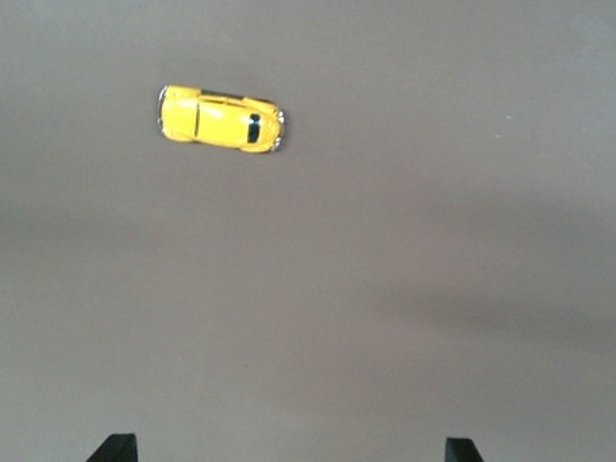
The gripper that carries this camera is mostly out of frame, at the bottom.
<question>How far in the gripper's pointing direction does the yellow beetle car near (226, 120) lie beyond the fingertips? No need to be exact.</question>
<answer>30 centimeters.</answer>
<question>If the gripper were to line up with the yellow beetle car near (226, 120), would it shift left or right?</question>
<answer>Left, I think.</answer>
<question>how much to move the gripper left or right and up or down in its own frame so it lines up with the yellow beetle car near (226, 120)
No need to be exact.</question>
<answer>The gripper should go 8 centimeters left and 14 centimeters up.</answer>
